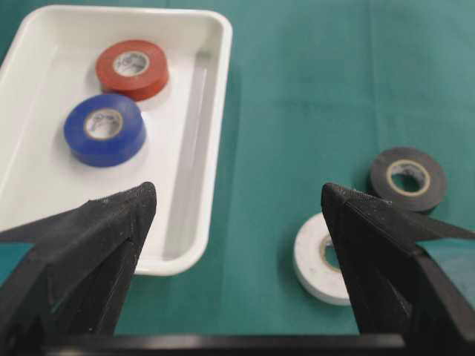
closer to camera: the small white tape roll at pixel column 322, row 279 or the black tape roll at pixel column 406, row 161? small white tape roll
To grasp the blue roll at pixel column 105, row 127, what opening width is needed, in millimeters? 74
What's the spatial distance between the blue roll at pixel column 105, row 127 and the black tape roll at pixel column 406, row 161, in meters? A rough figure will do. 0.29
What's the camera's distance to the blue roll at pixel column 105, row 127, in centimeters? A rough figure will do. 47
